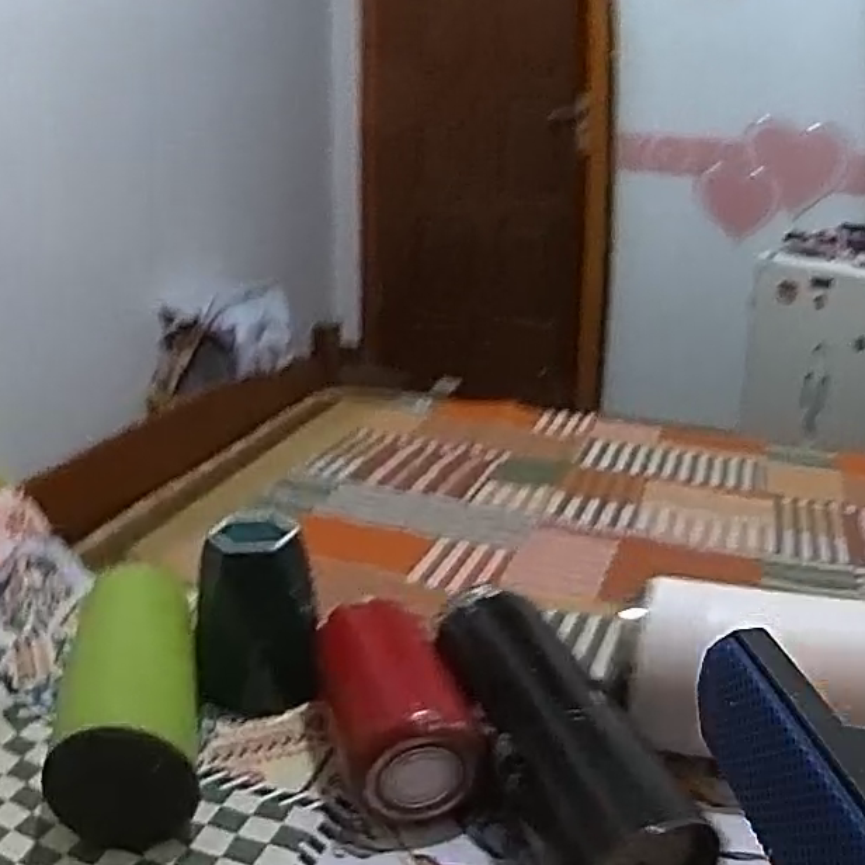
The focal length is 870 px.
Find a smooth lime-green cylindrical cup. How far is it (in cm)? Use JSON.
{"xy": [127, 725], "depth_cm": 31.2}
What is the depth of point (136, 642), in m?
0.382
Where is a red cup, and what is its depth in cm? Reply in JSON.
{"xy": [407, 737], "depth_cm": 32.6}
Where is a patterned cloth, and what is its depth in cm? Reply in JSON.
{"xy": [445, 496], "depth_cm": 115.8}
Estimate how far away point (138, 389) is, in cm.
213.3
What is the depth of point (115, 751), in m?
0.310
